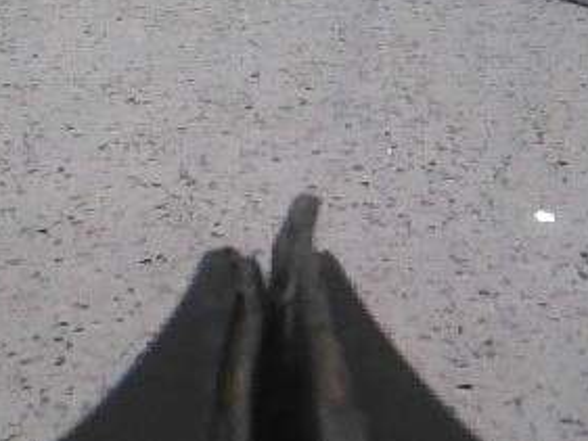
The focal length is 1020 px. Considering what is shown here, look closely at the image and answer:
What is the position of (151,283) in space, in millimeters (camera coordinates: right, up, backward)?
(-31, -13, -225)

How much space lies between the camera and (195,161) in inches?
10.43

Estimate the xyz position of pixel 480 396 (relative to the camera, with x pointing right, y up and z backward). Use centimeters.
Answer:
(3.6, -3.4, -20.8)

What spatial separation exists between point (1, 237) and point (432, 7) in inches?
7.57

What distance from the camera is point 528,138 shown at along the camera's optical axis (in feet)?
0.96

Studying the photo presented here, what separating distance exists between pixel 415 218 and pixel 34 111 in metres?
0.11

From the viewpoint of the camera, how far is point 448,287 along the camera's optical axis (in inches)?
9.22

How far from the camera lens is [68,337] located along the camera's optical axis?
0.686ft

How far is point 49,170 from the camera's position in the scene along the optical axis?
25.5 cm

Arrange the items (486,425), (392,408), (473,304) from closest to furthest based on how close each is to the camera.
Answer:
(392,408) < (486,425) < (473,304)

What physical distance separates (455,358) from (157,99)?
0.12 metres

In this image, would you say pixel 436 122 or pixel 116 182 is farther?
pixel 436 122

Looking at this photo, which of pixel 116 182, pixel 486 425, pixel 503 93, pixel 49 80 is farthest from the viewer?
pixel 503 93

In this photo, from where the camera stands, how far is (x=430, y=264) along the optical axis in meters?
0.24

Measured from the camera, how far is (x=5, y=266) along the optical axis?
8.82 inches

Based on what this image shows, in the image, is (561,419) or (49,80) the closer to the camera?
(561,419)

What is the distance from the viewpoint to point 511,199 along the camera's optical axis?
26.6cm

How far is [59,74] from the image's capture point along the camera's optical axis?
0.969ft

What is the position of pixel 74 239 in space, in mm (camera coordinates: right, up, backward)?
(-50, -4, -234)

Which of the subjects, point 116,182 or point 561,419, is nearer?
point 561,419

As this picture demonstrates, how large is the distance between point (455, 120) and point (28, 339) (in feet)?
0.47

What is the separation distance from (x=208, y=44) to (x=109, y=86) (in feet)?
0.14

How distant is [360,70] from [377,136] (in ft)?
0.13
